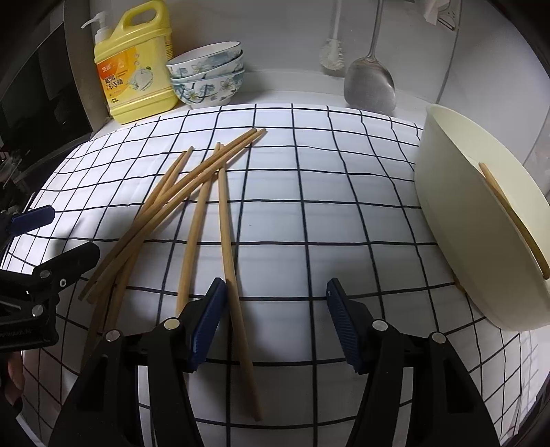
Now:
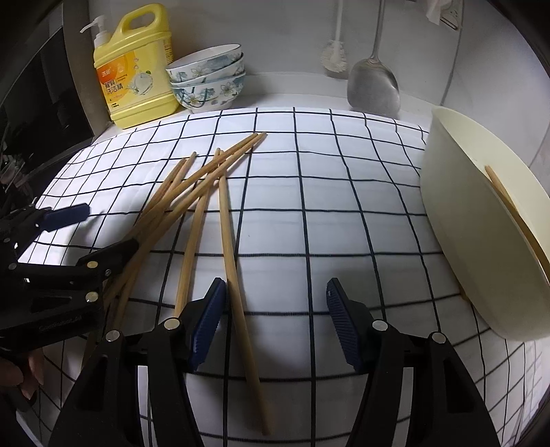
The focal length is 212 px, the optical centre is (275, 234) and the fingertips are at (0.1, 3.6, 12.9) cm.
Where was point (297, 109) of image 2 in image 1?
[295, 106]
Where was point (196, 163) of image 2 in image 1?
[196, 157]
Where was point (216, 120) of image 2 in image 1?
[215, 115]
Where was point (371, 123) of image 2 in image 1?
[367, 120]
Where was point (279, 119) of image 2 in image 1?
[277, 115]
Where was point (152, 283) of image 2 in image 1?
[154, 271]
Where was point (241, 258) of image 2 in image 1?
[241, 246]
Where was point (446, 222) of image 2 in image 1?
[441, 215]
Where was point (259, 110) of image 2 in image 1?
[258, 106]
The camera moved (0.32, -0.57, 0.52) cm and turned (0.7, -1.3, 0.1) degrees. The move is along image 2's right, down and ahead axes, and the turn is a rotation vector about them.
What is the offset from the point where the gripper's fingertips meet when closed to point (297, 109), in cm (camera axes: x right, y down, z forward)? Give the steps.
Same point in image 1: (295, 106)
Lens distortion: too large to triangulate
Depth by eye ≈ 23.7 cm
Right of the camera ≈ 2.8 cm
Down from the camera ≈ -16.0 cm
Offset = (right, down, depth) − fingertips = (2.8, -16.0, 23.7) − (0.1, 3.6, 12.9) = (2.7, -19.6, 10.8) cm
Between the fingers? no
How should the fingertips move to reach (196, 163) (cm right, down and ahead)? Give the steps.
Same point in image 1: (196, 157)
Lens distortion: too large to triangulate
Depth by eye ≈ 19.9 cm
Right of the camera ≈ -8.2 cm
Down from the camera ≈ -7.3 cm
Offset = (right, down, depth) − fingertips = (-8.2, -7.3, 19.9) − (0.1, 3.6, 12.9) = (-8.3, -10.9, 7.0) cm
Between the fingers? no
